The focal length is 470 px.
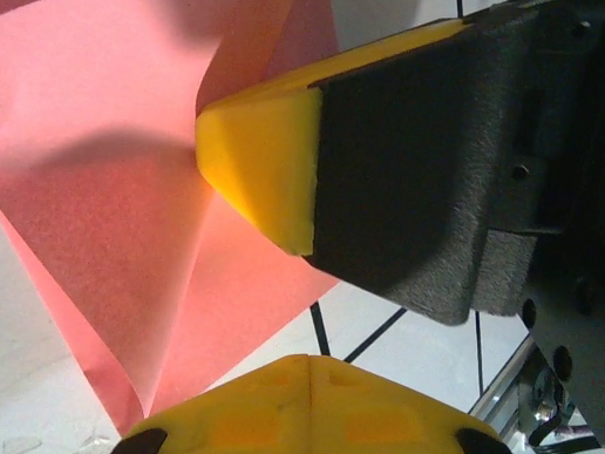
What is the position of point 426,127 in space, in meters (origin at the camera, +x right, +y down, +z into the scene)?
(0.021, -0.017, 0.078)

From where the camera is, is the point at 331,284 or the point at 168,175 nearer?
the point at 168,175

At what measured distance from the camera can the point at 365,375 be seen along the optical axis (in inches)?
3.22

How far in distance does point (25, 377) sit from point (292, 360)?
56mm

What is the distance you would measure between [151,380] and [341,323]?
71 millimetres

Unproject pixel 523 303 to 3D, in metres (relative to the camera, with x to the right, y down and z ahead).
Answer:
(0.050, 0.017, 0.105)

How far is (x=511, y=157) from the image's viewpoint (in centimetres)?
8.5

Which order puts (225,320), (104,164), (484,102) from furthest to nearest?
(225,320) > (104,164) > (484,102)

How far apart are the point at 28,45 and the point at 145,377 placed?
0.08 metres

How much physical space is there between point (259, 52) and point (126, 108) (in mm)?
39

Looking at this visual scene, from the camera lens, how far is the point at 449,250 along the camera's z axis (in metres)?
0.09

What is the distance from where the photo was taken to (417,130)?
79 mm

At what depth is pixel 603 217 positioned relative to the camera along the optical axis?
0.273 feet

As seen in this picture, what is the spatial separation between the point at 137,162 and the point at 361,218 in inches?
2.01

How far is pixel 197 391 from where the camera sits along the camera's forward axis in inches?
4.97

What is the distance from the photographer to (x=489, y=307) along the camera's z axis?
99 mm

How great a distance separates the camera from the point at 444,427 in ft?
0.22

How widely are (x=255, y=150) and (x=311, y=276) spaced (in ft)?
0.21

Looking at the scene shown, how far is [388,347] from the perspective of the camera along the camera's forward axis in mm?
189

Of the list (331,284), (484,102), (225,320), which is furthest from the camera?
(331,284)

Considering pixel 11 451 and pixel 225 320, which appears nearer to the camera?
pixel 11 451

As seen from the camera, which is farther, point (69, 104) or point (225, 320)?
point (225, 320)

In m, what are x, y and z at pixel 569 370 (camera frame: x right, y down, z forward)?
(0.050, 0.027, 0.087)
